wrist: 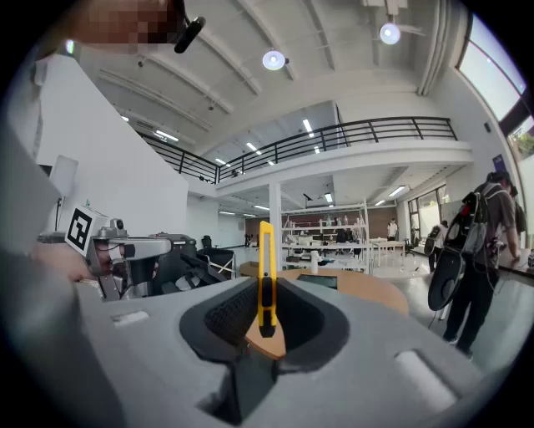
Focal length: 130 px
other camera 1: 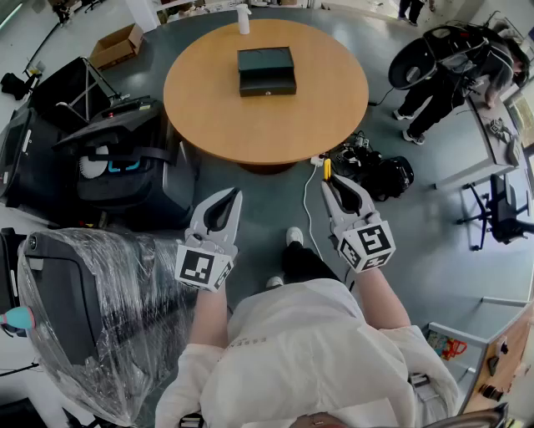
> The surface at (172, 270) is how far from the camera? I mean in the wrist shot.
1.03 m
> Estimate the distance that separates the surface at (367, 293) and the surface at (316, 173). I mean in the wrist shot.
2.59 m
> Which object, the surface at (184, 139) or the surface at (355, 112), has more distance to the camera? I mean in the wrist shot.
the surface at (184, 139)
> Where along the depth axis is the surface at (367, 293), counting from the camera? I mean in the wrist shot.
0.52 m
